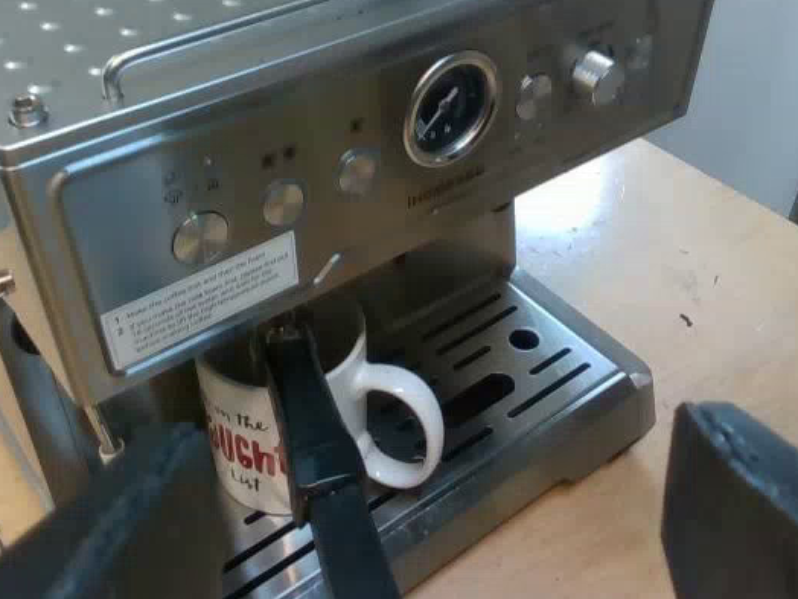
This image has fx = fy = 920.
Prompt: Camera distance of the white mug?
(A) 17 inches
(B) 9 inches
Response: (A) 17 inches

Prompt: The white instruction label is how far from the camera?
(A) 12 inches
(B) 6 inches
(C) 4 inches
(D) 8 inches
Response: (A) 12 inches

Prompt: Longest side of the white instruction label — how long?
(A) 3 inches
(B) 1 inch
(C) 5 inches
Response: (A) 3 inches

